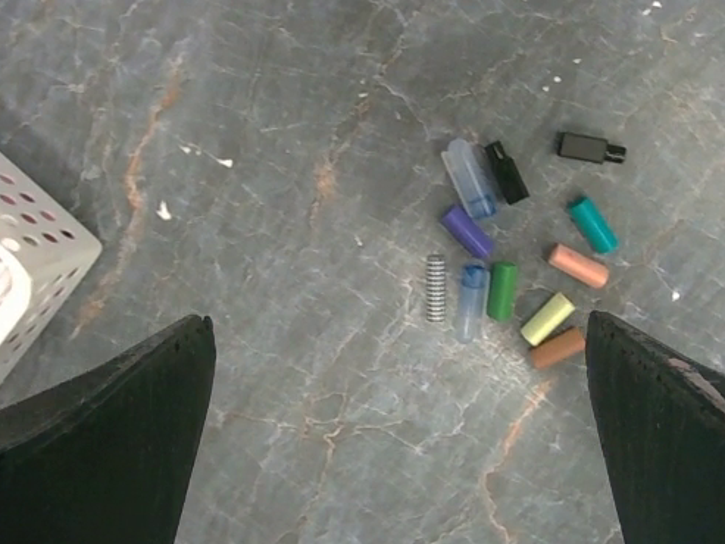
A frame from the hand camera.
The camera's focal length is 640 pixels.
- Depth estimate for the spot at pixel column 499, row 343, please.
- Roughly 35.4 centimeters
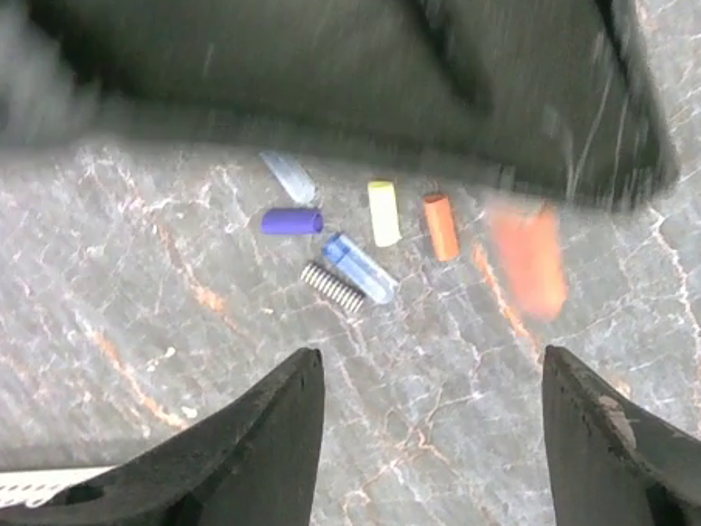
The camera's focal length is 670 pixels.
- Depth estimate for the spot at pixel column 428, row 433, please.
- Roughly 38.8 centimeters
